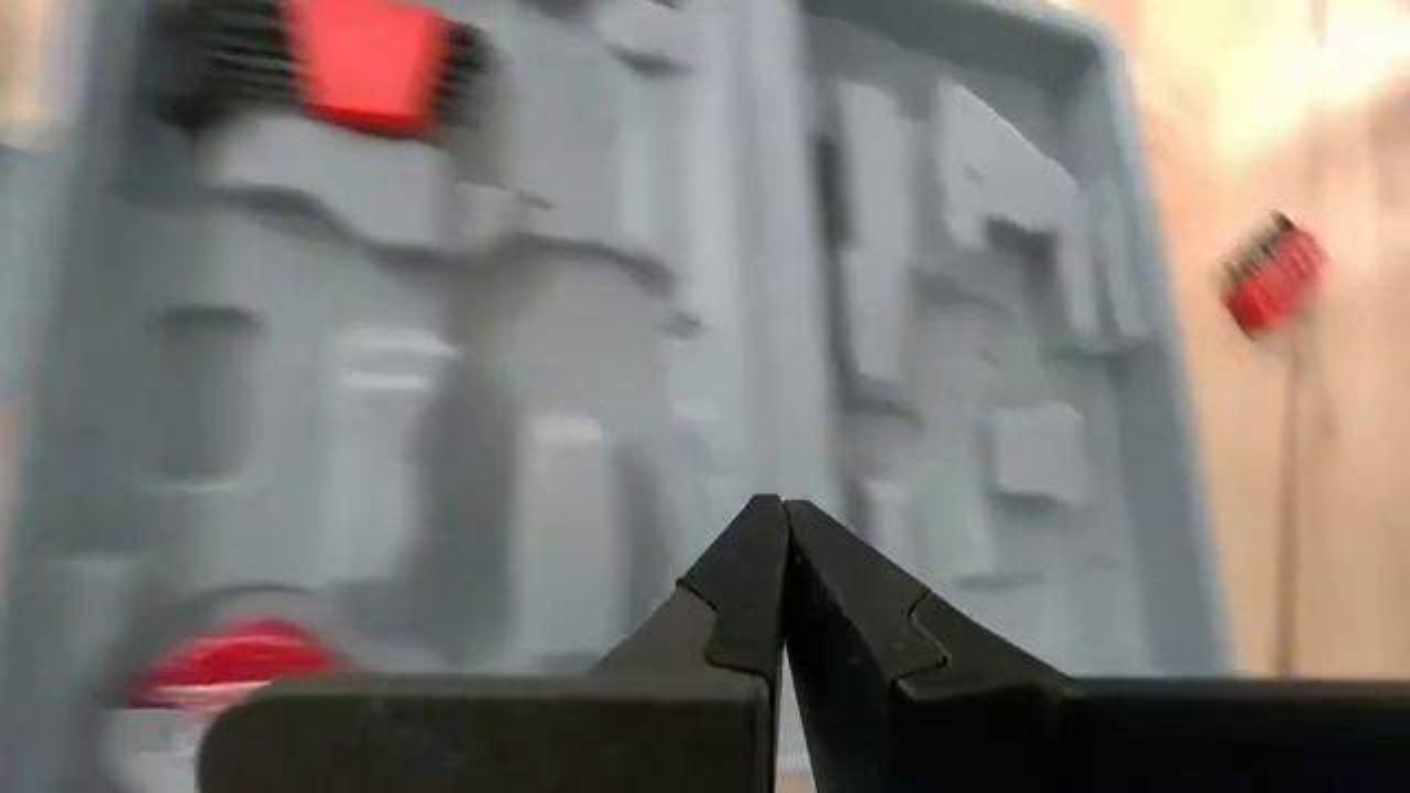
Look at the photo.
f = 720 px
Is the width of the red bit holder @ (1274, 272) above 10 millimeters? Yep
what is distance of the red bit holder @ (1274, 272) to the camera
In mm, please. 241
